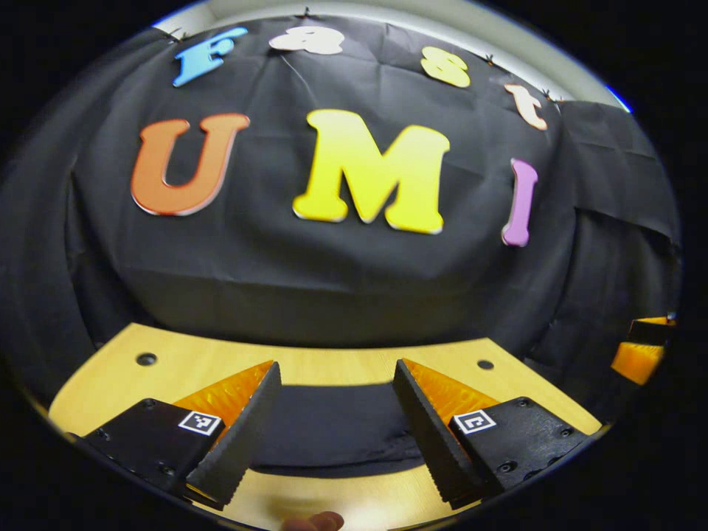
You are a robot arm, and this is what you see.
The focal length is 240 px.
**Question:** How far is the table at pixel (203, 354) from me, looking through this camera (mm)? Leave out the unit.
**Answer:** 423

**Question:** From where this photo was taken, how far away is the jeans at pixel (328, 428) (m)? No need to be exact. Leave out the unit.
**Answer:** 0.29

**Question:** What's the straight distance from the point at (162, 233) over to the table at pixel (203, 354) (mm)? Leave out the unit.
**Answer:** 326

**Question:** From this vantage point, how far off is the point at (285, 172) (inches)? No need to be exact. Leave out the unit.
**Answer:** 17

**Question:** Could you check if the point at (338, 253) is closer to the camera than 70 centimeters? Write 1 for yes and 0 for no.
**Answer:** 1

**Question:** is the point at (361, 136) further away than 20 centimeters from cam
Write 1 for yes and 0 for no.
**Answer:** 1

